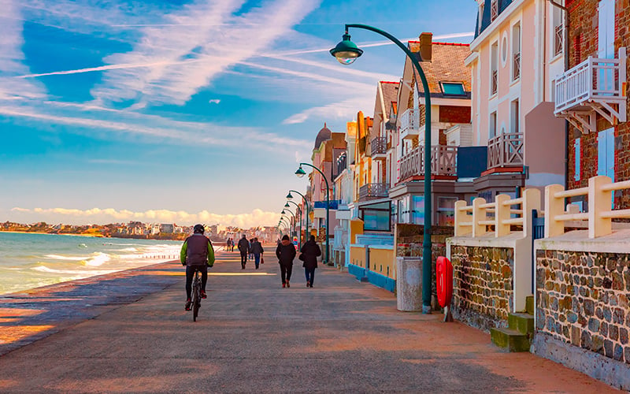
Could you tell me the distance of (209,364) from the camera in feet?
25.2

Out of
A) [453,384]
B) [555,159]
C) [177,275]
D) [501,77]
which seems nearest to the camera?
[453,384]

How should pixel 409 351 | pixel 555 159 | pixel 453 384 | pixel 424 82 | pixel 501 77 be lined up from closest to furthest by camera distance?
pixel 453 384 < pixel 409 351 < pixel 424 82 < pixel 555 159 < pixel 501 77

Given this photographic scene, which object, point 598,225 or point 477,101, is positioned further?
point 477,101

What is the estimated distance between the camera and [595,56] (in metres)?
16.2

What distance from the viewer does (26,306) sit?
14.2 m

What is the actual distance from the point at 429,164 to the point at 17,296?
10.7 metres

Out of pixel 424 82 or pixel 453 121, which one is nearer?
pixel 424 82

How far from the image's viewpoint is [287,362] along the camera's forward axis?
7.87m

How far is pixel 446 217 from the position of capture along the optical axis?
86.8ft

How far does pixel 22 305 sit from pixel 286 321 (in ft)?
20.8

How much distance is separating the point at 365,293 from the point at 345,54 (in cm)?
763

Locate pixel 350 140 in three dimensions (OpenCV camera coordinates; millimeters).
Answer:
(3235, -5084, 58531)

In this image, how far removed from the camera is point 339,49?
14188 millimetres

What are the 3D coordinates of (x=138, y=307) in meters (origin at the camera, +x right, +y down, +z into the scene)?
(-3.86, 2.41, 14.14)

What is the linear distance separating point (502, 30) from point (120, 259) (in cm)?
5912

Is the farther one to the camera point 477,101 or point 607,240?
point 477,101

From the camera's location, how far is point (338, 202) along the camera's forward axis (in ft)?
208

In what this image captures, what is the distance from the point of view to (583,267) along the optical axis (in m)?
7.48

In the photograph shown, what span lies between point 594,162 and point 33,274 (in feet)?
113

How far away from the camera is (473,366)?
25.4 ft

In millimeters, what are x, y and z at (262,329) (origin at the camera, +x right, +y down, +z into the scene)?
(-870, 2205, 10773)

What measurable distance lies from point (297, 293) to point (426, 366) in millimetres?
10972
